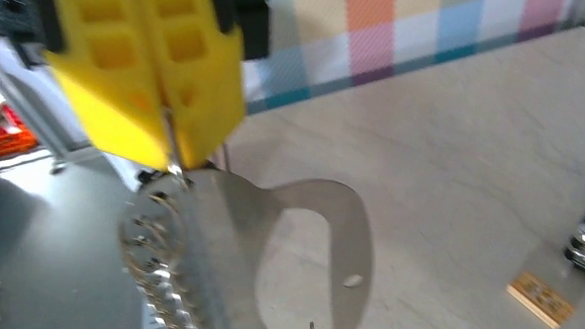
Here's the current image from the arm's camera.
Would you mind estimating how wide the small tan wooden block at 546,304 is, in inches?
1.3
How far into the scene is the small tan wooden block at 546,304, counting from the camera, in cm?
41.3
